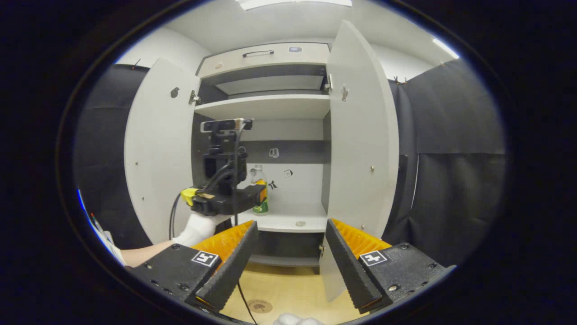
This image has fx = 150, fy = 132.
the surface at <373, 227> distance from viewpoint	14.6 centimetres
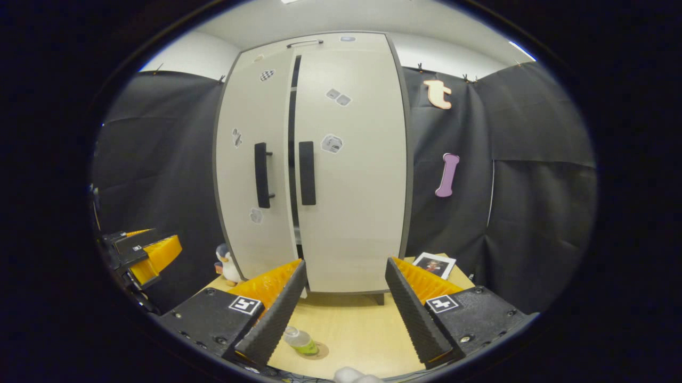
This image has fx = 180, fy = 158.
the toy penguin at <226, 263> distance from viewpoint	56.8 centimetres
